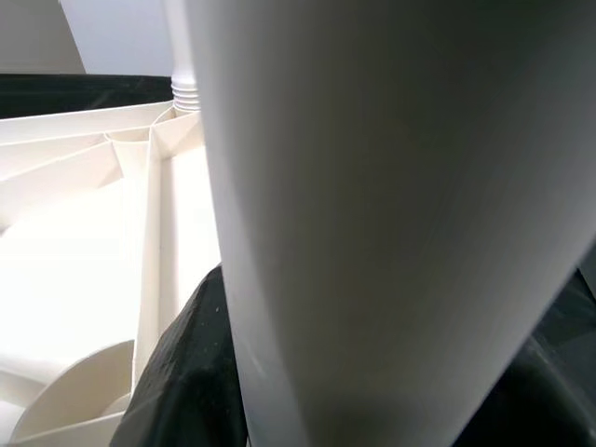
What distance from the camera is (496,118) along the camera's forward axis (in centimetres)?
4.2

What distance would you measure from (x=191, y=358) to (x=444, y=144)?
0.047 meters

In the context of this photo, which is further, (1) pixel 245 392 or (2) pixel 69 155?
(2) pixel 69 155

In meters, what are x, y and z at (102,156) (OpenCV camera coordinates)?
(-0.160, -0.052, 0.308)

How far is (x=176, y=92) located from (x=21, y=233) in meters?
0.165

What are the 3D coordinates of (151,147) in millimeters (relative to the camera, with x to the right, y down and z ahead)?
(-118, -58, 304)

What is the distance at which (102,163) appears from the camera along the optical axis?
0.309 metres

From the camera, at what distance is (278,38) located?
0.042 metres

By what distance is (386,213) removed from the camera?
4.7 centimetres

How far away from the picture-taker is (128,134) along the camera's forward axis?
12.09 inches

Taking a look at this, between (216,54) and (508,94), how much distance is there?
1.37 inches

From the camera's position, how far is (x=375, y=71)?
4.1cm

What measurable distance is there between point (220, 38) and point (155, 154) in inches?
11.35

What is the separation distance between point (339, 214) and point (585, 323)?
249mm

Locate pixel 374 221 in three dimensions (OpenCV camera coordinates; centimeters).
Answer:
(1.0, 0.0, 4.8)

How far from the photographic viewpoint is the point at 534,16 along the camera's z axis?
1.53 inches

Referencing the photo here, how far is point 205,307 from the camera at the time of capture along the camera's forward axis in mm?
66

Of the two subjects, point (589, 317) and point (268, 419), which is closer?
point (268, 419)

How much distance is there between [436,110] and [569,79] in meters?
0.015

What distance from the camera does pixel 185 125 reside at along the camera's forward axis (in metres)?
0.328

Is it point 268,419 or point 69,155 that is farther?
point 69,155
